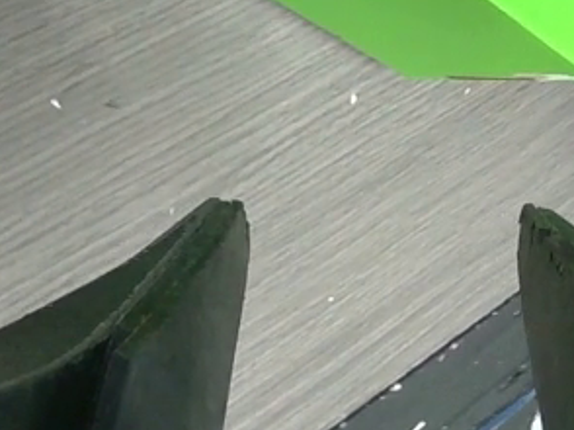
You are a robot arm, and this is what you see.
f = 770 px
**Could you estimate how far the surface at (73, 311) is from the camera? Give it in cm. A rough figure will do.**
10

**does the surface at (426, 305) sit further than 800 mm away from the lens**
no

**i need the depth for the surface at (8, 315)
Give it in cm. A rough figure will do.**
24

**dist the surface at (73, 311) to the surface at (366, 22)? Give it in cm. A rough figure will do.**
14

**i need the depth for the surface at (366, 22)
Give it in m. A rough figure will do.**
0.22

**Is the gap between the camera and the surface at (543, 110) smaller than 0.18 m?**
no

